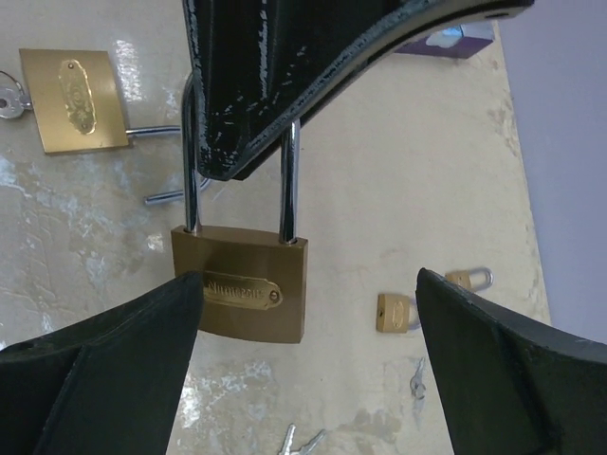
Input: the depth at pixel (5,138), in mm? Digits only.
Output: 235
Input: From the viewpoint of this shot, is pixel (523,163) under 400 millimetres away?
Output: no
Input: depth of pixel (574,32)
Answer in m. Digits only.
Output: 0.436
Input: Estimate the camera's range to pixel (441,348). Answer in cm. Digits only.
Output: 11.9
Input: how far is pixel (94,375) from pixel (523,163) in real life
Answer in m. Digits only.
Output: 0.560
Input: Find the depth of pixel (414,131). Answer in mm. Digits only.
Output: 410
